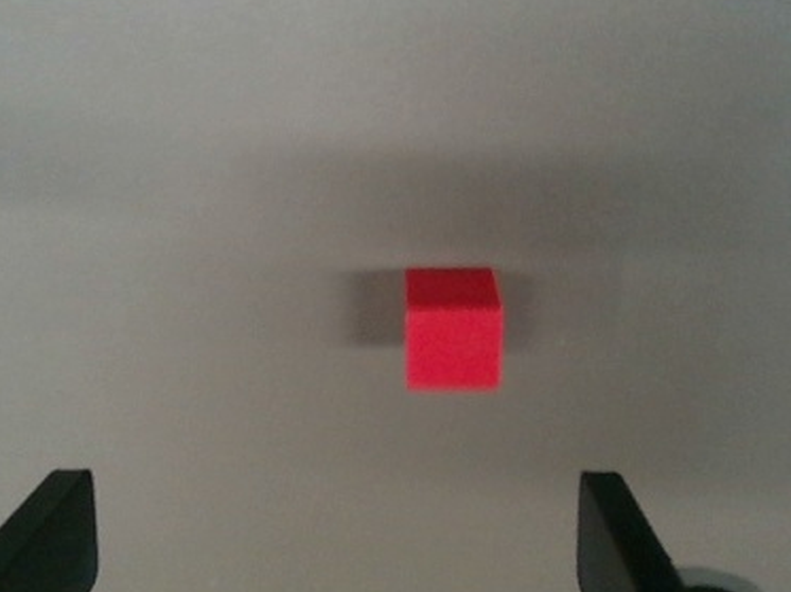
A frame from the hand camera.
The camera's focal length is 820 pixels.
Judging by eye, the red cube near (x=452, y=300) is 29 cm from the camera.
Seen from the wrist camera, the red cube near (x=452, y=300) sits off the gripper axis vertically, at 2 cm up.
Lining my fingers up with the red cube near (x=452, y=300) takes a sideways move of 3 cm to the right.
